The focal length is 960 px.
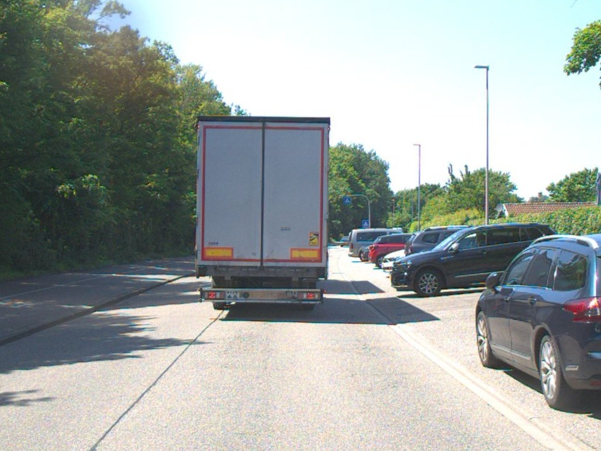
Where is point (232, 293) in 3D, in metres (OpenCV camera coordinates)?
(-1.31, 1.23, 18.25)

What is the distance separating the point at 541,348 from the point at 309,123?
9.68 meters

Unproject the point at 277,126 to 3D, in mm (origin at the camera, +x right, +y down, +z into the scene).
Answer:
(-437, -1771, 17993)

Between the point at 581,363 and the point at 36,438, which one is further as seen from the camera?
the point at 581,363

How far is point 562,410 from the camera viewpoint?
8.48 metres

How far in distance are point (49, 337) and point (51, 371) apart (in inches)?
199

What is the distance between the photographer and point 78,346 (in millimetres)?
14431

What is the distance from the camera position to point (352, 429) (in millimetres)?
7681

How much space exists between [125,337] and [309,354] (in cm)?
404

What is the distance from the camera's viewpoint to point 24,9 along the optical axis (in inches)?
971

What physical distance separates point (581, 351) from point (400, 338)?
7062 millimetres

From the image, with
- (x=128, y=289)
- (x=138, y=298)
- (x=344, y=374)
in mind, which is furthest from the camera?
(x=128, y=289)

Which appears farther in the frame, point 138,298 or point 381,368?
point 138,298

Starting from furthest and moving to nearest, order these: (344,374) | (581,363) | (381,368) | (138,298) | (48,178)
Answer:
(48,178)
(138,298)
(381,368)
(344,374)
(581,363)

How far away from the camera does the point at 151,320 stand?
61.6ft

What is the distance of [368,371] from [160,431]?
13.1 ft

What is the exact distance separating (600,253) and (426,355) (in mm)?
5037

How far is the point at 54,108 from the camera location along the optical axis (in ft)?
130

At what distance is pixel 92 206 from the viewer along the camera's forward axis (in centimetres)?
3917

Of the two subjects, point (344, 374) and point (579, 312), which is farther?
point (344, 374)

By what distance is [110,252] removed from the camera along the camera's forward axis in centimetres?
4758

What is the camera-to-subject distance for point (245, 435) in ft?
24.2

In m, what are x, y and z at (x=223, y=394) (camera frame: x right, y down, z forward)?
(-0.75, 1.57, 9.28)
